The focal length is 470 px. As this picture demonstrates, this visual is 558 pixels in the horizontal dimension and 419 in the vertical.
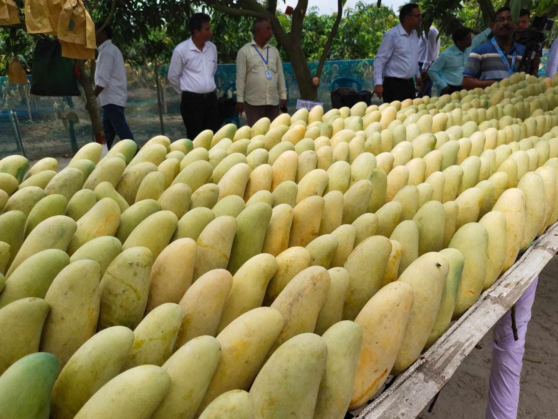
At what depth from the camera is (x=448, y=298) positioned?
3.67 ft

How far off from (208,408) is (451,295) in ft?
2.24

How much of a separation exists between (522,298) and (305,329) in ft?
3.87

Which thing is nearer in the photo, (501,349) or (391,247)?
(391,247)

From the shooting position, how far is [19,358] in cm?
79

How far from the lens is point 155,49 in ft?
23.6

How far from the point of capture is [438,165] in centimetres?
186

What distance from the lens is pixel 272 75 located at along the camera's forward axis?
16.1ft

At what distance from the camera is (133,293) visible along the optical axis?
0.94 meters

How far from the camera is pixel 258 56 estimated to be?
15.7ft

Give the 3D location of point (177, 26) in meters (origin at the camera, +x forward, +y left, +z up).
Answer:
(6.94, 1.51, 2.73)

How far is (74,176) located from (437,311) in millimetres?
1114

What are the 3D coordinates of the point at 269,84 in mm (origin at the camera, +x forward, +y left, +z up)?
(4889, 96, 1311)

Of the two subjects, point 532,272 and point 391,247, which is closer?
point 391,247

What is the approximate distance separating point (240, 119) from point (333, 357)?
6963 mm

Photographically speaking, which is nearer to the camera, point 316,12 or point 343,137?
point 343,137

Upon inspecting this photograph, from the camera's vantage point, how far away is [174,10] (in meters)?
6.11

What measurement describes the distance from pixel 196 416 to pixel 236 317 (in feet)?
0.76

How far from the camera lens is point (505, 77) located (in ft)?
14.5

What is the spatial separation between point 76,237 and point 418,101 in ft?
8.36

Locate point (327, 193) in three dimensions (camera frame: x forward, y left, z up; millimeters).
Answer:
(1480, -155, 52)

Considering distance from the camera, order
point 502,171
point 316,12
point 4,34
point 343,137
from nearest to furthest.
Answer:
1. point 502,171
2. point 343,137
3. point 4,34
4. point 316,12

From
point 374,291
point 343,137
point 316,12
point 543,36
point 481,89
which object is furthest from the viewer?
point 316,12
